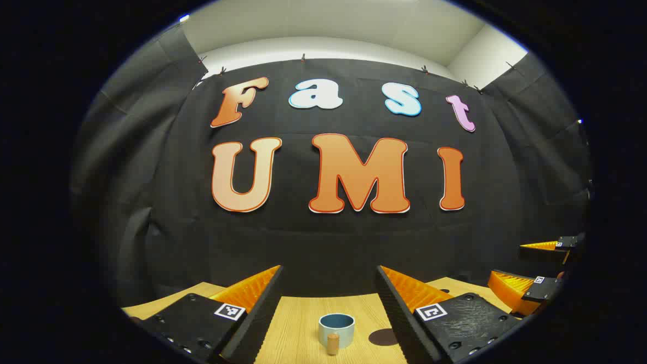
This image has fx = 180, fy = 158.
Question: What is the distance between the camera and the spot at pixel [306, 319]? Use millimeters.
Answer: 360 mm

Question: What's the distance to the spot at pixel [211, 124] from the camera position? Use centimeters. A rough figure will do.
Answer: 62 cm

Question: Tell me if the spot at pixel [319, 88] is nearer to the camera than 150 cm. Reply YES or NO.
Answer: YES

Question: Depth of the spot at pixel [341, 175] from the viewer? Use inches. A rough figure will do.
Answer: 23 in

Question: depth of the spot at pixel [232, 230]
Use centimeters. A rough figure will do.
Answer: 57 cm

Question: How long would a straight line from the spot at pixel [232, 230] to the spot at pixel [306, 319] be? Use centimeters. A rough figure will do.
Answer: 44 cm

